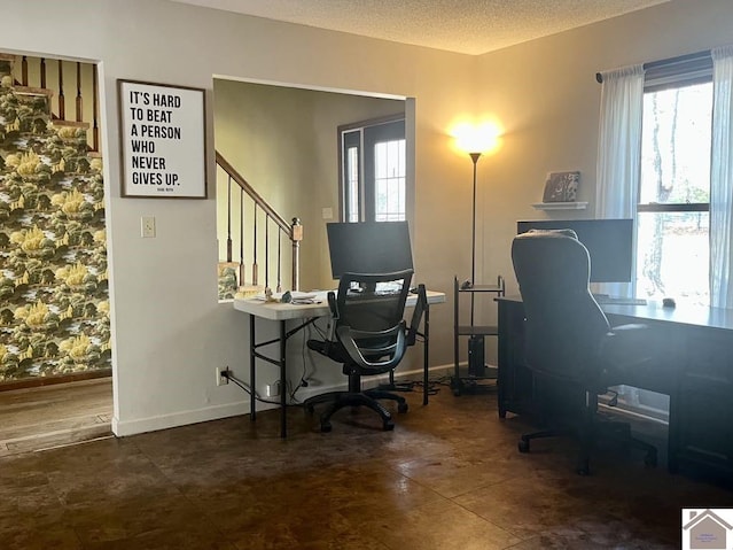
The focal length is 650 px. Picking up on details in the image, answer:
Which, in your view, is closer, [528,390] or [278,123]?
[528,390]

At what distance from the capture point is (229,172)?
4.72 metres

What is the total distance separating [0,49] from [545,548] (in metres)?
3.39

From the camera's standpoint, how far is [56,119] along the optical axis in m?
4.74

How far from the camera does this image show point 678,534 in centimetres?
251

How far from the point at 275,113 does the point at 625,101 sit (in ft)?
11.5

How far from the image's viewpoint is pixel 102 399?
452cm

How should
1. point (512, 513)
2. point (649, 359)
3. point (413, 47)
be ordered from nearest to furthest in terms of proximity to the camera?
1. point (512, 513)
2. point (649, 359)
3. point (413, 47)

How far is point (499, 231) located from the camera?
16.1 ft

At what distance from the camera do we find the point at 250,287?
203 inches

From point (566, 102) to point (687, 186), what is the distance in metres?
1.02

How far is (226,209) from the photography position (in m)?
6.13

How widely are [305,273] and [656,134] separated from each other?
3647mm

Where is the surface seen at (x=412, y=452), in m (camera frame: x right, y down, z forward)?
(0.24, 0.93, 3.41)

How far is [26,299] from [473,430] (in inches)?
133

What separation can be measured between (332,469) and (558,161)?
259 cm

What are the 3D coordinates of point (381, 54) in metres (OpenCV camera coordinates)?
(0.10, -1.51, 4.47)

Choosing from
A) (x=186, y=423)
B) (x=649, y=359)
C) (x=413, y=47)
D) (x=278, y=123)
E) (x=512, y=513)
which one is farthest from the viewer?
(x=278, y=123)

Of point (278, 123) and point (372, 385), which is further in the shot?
point (278, 123)

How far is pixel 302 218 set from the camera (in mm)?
6516

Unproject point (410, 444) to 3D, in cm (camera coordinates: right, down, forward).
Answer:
(24, 92, 353)

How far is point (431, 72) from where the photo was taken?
4.74 meters

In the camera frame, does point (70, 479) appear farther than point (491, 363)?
No
